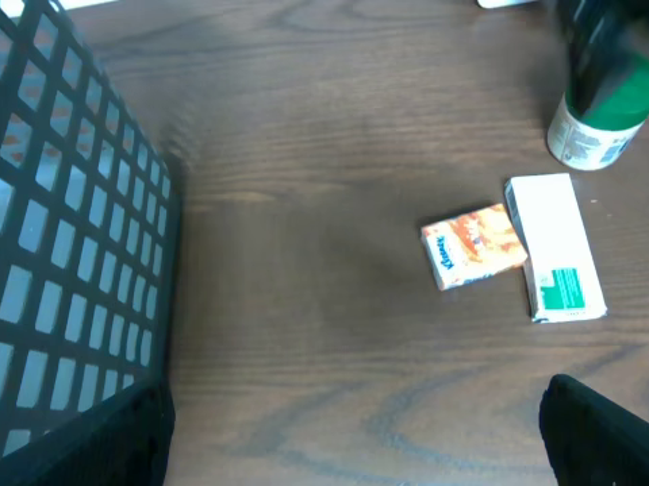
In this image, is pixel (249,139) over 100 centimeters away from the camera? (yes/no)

No

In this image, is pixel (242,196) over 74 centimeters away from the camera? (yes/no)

No

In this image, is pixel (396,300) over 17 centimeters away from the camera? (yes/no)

Yes

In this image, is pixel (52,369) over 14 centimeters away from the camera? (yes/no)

Yes

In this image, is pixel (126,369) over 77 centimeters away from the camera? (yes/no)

No

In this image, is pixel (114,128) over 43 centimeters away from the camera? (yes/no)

No

